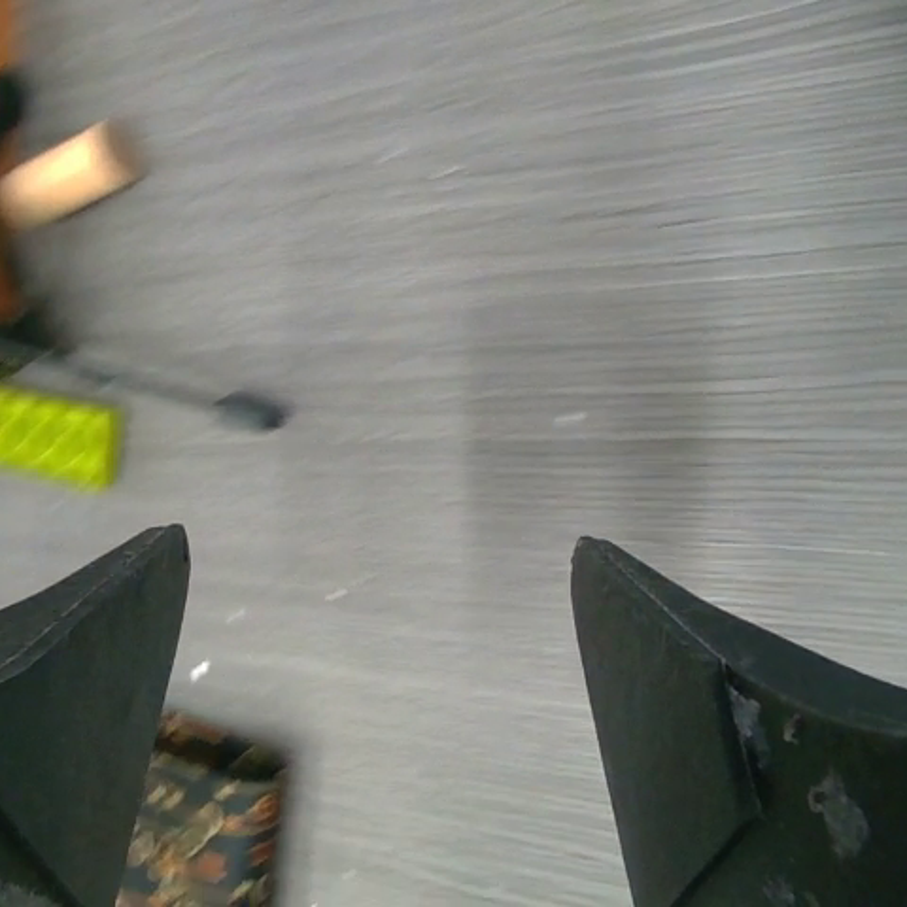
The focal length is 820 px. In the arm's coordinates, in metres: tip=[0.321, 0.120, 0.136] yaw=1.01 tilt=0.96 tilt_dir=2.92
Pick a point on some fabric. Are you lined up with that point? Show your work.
Fabric: pixel (216, 775)
Where the gripper would land, going straight down: (547, 511)
Error right in the picture ≈ -0.114 m
Error up in the picture ≈ -0.096 m
Picture right, in the arm's axes = (cos(yaw), sin(yaw)) = (cos(1.01), sin(1.01)) = (0.532, 0.847)
Picture up, in the arm's axes = (-sin(yaw), cos(yaw)) = (-0.847, 0.532)
Move = error right · picture right + error up · picture up = -0.114 · (0.532, 0.847) + (-0.096) · (-0.847, 0.532) = (0.021, -0.148) m
Goal = tip + move = (0.321, 0.120) + (0.021, -0.148) = (0.342, -0.028) m
Distance to move = √(0.021² + (-0.148)²) = 0.149 m
Lined up (within 0.02 m)? 0.149 ≥ 0.02, so no
